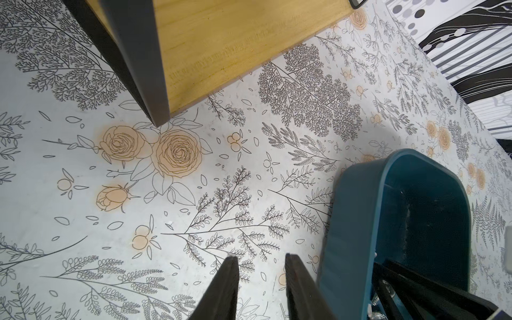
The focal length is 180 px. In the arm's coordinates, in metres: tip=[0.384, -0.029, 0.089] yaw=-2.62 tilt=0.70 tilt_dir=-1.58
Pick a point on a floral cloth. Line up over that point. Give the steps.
Floral cloth: pixel (130, 203)
Going straight down, the gripper lands at: (225, 228)
Error right in the picture ≈ -0.075 m
Error up in the picture ≈ 0.024 m
Picture right, in the arm's axes = (cos(yaw), sin(yaw)) = (cos(-2.62), sin(-2.62)) = (-0.867, -0.498)
Picture up, in the arm's axes = (-sin(yaw), cos(yaw)) = (0.498, -0.867)
Move = error right × picture right + error up × picture up = -0.075 × (-0.867, -0.498) + 0.024 × (0.498, -0.867) = (0.077, 0.017) m
Goal = tip + move = (0.384, -0.029) + (0.077, 0.017) = (0.461, -0.012) m
Length of the move = √(0.077² + 0.017²) = 0.079 m
Lined up before moving (within 0.02 m)? 0.079 ≥ 0.02, so no
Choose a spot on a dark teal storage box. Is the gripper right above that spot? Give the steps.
Dark teal storage box: pixel (400, 209)
Going straight down, the gripper lands at: (225, 228)
Error right in the picture ≈ 0.252 m
Error up in the picture ≈ 0.003 m
Picture right, in the arm's axes = (cos(yaw), sin(yaw)) = (cos(-2.62), sin(-2.62)) = (-0.867, -0.498)
Picture up, in the arm's axes = (-sin(yaw), cos(yaw)) = (0.498, -0.867)
Move = error right × picture right + error up × picture up = 0.252 × (-0.867, -0.498) + 0.003 × (0.498, -0.867) = (-0.217, -0.128) m
Goal = tip + move = (0.384, -0.029) + (-0.217, -0.128) = (0.167, -0.157) m
Length of the move = √((-0.217)² + (-0.128)²) = 0.252 m
Lined up (within 0.02 m)? 0.252 ≥ 0.02, so no
